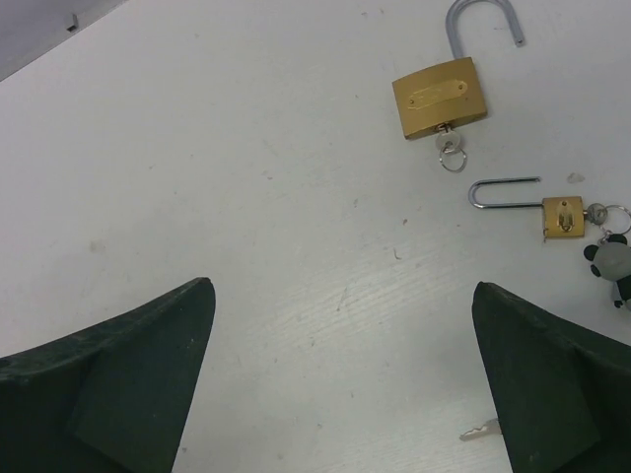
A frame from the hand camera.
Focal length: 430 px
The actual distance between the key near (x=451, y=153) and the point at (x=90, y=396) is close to 31.6 centimetres.
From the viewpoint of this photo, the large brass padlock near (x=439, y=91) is 33.6 centimetres away.
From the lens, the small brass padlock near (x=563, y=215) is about 29.5 centimetres away.
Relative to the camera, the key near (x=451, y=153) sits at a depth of 34.1 centimetres.
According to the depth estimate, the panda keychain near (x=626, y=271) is 27.2 centimetres from the camera.
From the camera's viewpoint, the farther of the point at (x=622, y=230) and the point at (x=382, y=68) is the point at (x=382, y=68).
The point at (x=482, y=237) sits 32.3 centimetres from the camera.
